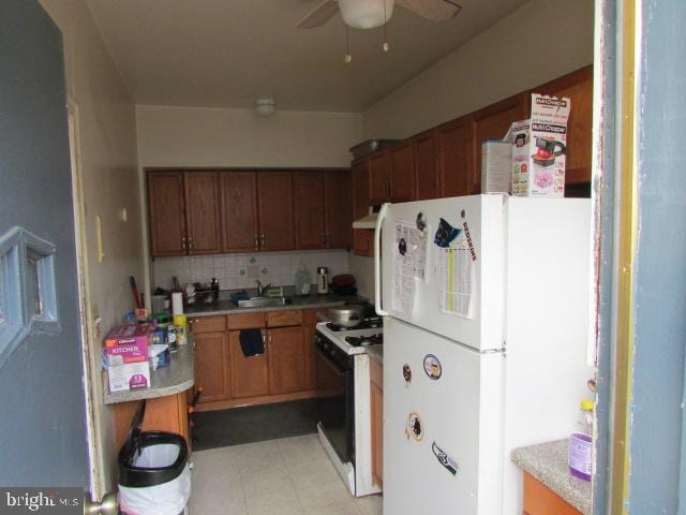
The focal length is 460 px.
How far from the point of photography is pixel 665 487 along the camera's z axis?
1.30 feet

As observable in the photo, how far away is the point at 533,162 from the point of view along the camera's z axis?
1.47 m

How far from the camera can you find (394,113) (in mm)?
3619

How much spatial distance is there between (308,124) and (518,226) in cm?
318

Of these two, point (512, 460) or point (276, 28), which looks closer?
point (512, 460)

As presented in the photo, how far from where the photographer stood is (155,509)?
1890 mm

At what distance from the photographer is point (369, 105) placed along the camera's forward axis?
13.4 feet

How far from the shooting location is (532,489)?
138 centimetres

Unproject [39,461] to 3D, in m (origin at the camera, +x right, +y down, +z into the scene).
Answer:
(-0.42, 0.28, 0.64)

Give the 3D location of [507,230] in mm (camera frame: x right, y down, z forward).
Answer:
(493, -82, 1375)

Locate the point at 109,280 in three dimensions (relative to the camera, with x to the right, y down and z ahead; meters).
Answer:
(-1.22, 0.12, 2.40)

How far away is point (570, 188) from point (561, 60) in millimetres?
648

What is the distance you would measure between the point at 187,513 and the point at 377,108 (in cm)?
324

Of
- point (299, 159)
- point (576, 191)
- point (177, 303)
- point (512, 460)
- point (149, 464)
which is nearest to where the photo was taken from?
point (512, 460)

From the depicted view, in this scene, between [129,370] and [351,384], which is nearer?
[129,370]

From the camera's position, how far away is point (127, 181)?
319 cm

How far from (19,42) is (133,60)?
251cm

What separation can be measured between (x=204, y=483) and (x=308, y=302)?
5.83 ft

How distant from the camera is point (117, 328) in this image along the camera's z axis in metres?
2.39

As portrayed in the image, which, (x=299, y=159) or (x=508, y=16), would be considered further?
(x=299, y=159)

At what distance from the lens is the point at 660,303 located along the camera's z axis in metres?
0.39

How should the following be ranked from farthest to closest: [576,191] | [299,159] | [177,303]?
[299,159] → [177,303] → [576,191]

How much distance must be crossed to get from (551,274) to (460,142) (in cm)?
106
